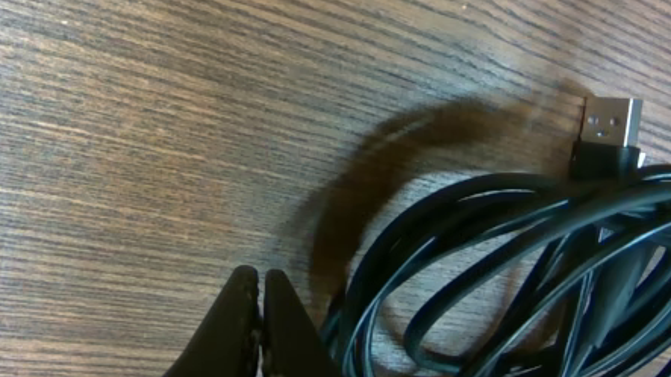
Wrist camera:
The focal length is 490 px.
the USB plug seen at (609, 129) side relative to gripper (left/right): Right
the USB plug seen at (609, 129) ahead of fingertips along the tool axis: 4.1cm
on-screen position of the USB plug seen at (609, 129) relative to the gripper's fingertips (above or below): Above
